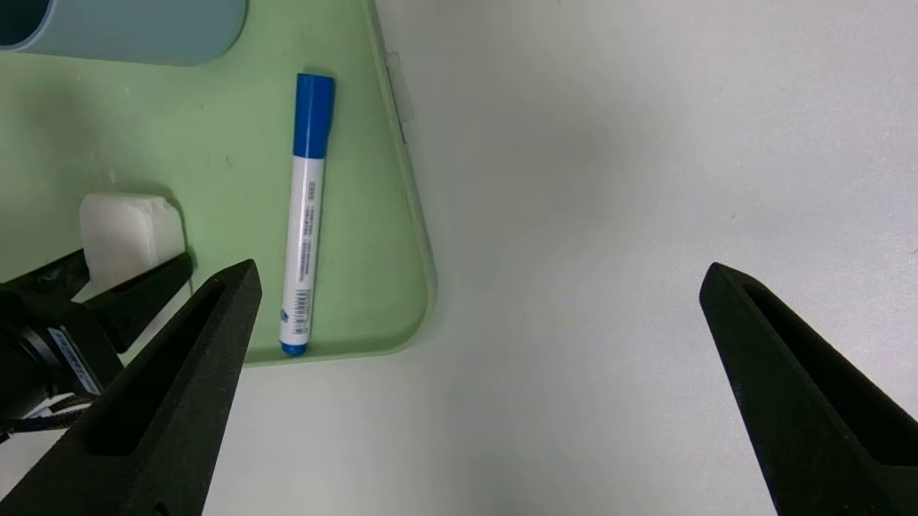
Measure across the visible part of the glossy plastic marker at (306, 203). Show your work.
Actual size ≈ 14.5 cm
Edge pixels: (296, 356), (316, 74)
Size in the image = √((316 − 296)² + (356 − 74)²) = 283 px
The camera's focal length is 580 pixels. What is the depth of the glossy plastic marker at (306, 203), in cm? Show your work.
Distance = focal length × actual size ÷ size in the image = 580 × 14.5 ÷ 283 = 29.7 cm
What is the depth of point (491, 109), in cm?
25.4
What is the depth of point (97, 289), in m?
0.344
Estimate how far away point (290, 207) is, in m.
0.306
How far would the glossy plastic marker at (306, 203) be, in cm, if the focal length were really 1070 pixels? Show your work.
Distance = focal length × actual size ÷ size in the image = 1070 × 14.5 ÷ 283 = 54.8 cm
